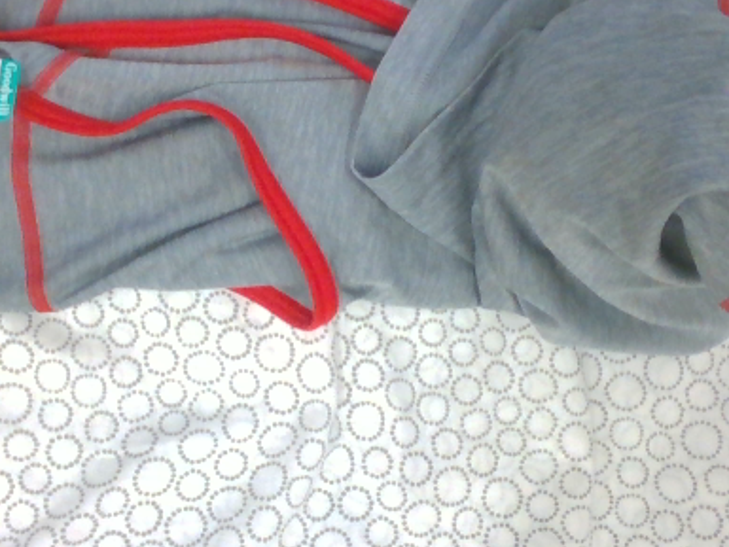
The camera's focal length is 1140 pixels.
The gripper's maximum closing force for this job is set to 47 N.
Find the distance between the clothes at x=362, y=161 and the camera. Use a full sentence. The clothes at x=362, y=161 sit 485 millimetres from the camera.
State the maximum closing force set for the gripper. The maximum closing force is set to 47 N.
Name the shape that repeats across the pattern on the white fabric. The repeating shape is a circle.
Distance of pixel x=616, y=35 from the lens? Use a full sentence. From where the picture was taken, pixel x=616, y=35 is about 453 millimetres away.
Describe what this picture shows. A rumpled grey garment with red trim and a small teal tag lies on white fabric with a printed pattern of dotted grey rings.
Estimate depth: pixel x=264, y=120. Use a full sentence. From the viewpoint of this photo, pixel x=264, y=120 is 481 millimetres away.
From this vantage point, how far off is pixel x=235, y=356? Use a full sentence. In camera coordinates, pixel x=235, y=356 has a depth of 497 millimetres.
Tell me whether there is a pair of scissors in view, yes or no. No, there isn't.
